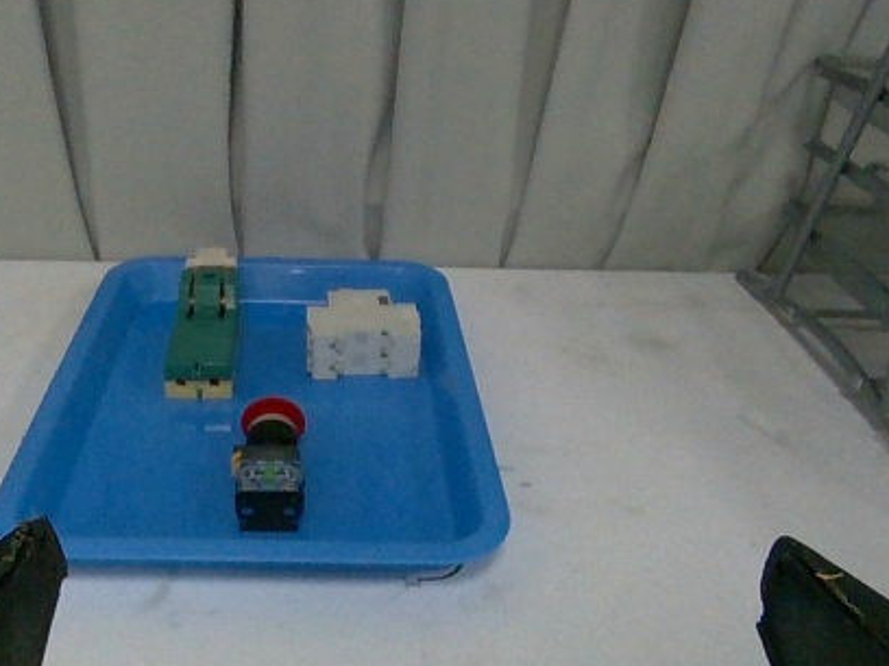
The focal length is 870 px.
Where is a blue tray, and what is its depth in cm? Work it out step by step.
Position in the image: (123, 464)
Endpoints: (40, 408), (482, 418)
Size in pixels = √((482 - 40)² + (418 - 408)²) = 442 px
Real size ≈ 25.9 cm
Depth = focal length · real size / size in pixels = 870 · 25.9 / 442 = 51.0 cm
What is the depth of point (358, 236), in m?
0.729
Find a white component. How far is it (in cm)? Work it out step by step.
Position in the image: (364, 334)
Endpoints: (308, 335), (419, 335)
Size in pixels = 419 - 308 = 111 px
Real size ≈ 7.4 cm
Depth = focal length · real size / size in pixels = 870 · 7.4 / 111 = 58.0 cm
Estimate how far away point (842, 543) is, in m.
0.471
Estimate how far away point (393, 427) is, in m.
0.552
